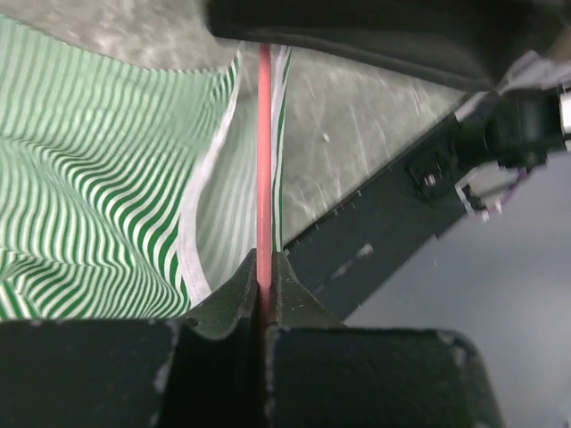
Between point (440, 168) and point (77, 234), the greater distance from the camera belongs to point (440, 168).
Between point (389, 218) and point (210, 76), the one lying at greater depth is point (389, 218).
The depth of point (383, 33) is 0.087 m.
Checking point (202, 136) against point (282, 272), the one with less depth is point (282, 272).
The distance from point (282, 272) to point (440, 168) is 0.426 m.
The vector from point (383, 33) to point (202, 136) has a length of 0.328 m.
